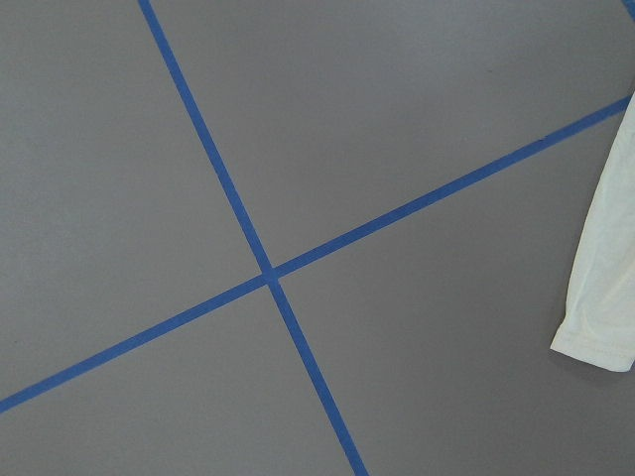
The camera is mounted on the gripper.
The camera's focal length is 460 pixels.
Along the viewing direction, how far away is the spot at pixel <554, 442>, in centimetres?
about 37.1 cm
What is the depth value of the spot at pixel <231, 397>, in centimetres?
about 38.9 cm
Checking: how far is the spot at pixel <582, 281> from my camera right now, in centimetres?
about 38.4 cm
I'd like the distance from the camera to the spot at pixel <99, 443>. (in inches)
about 15.3 in
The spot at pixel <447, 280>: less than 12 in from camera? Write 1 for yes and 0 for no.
0
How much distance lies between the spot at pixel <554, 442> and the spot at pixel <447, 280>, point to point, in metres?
about 0.154 m
